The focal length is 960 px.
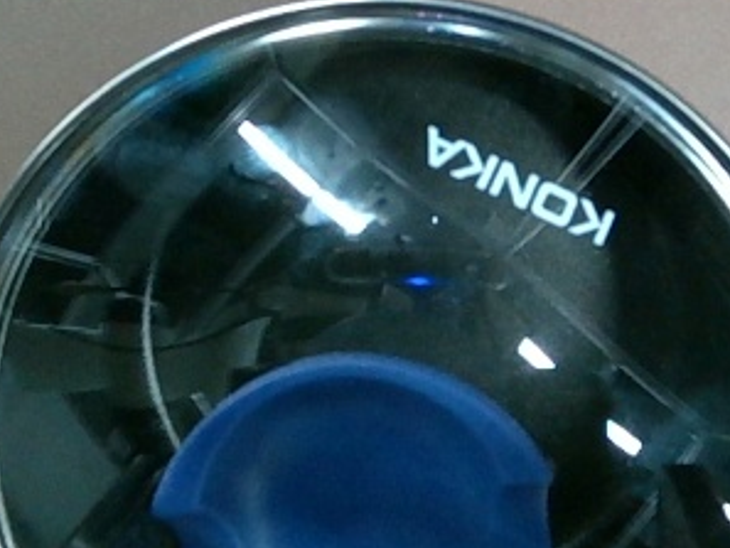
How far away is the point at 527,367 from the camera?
17.3 cm

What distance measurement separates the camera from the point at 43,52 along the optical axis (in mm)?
264

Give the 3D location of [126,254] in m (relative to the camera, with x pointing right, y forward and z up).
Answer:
(-0.045, 0.191, 0.004)

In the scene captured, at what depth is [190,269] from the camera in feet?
0.625

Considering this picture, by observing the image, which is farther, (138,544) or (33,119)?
(33,119)

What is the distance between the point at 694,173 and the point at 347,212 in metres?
0.063

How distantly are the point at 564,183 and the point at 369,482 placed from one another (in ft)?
0.203

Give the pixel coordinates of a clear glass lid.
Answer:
[428,210]

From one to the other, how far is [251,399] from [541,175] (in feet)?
0.213

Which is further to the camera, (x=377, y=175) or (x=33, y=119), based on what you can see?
(x=33, y=119)

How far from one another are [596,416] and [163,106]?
0.318ft

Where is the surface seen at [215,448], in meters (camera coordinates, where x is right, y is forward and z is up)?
(-0.020, 0.136, -0.023)

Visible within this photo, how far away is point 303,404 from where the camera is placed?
0.448 ft

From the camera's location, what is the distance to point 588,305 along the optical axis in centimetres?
17.0

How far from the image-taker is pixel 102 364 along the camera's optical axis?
19.8 cm

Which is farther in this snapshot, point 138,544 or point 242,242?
point 242,242

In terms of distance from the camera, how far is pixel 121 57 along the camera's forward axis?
0.261 meters

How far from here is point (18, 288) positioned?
187 millimetres
